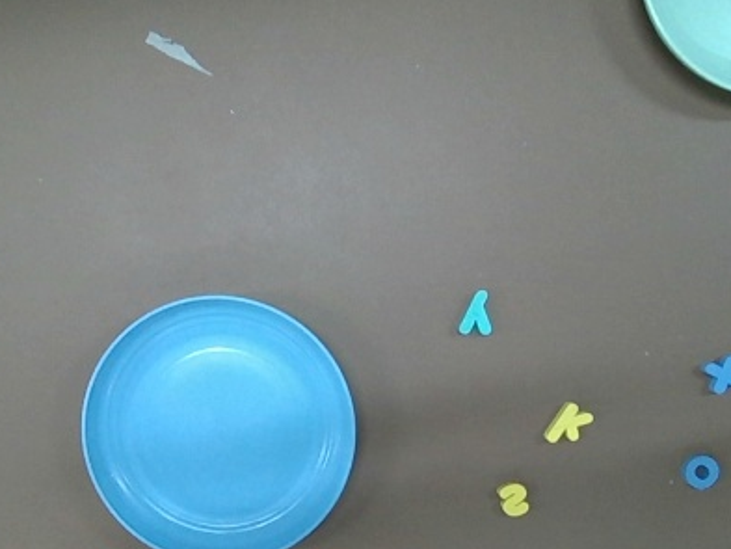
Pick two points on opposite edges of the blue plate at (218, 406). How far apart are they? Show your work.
Actual size ≈ 19.7 cm
Edges: (82, 430), (354, 430)
Size in pixels = 354 − 82 = 272 px
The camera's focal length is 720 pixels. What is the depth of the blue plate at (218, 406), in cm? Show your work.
Distance from the camera = focal length × actual size ÷ size in pixels = 720 × 19.7 ÷ 272 = 52.1 cm
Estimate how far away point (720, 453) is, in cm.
53.7
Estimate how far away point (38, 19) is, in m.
0.521
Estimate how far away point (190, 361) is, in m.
0.533
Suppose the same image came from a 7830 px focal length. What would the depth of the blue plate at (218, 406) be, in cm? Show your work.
Distance from the camera = focal length × actual size ÷ size in pixels = 7830 × 19.7 ÷ 272 = 567.1 cm
